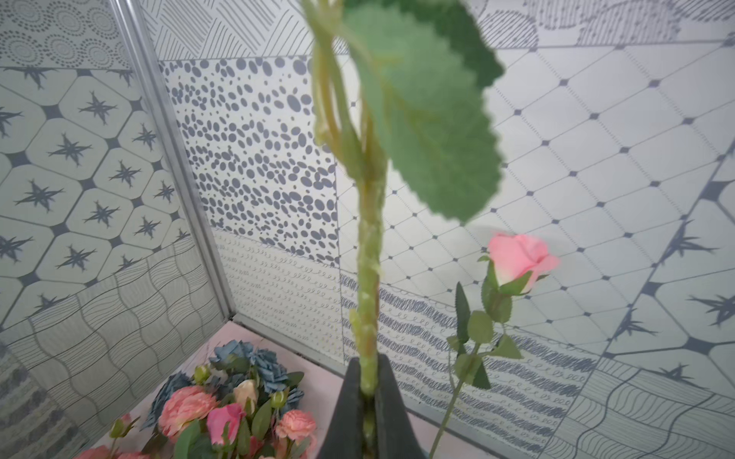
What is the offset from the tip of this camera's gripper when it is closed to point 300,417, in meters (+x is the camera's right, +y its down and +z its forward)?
(-0.111, 0.262, 0.351)

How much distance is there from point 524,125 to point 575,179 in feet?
0.261

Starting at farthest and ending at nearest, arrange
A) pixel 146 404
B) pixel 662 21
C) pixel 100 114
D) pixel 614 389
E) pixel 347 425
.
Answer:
pixel 146 404
pixel 100 114
pixel 614 389
pixel 662 21
pixel 347 425

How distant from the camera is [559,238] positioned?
315 mm

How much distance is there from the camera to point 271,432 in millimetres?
461

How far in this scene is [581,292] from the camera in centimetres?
32.9

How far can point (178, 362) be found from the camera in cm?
67.6

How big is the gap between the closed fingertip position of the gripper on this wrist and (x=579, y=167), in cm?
31.7

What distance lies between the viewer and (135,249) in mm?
537

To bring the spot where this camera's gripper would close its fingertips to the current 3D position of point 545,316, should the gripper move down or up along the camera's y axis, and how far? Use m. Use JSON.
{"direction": "down", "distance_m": 0.070}

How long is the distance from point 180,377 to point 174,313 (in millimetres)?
183

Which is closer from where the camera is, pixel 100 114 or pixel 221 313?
pixel 100 114

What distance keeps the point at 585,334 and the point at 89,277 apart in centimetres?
82.3

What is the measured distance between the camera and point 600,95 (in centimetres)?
25.0

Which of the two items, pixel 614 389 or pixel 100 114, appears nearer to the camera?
pixel 614 389

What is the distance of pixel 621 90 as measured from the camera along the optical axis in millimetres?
243

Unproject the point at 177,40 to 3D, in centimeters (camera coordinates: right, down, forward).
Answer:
(-32.7, -30.0, 44.8)

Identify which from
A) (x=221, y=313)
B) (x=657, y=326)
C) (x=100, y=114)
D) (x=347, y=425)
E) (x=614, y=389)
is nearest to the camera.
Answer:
(x=347, y=425)

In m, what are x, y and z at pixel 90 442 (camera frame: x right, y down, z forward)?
(-0.563, 0.419, 0.528)

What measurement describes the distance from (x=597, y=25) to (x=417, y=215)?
0.256m

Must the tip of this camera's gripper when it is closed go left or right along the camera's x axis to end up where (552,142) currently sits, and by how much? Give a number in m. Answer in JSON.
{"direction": "right", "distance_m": 0.207}

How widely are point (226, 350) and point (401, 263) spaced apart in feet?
1.408

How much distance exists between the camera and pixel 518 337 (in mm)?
394

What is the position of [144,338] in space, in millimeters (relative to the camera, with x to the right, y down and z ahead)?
(-501, 243, 585)

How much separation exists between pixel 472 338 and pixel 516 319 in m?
0.180

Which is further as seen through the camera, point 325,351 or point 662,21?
point 325,351

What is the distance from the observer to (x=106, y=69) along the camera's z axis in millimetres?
448
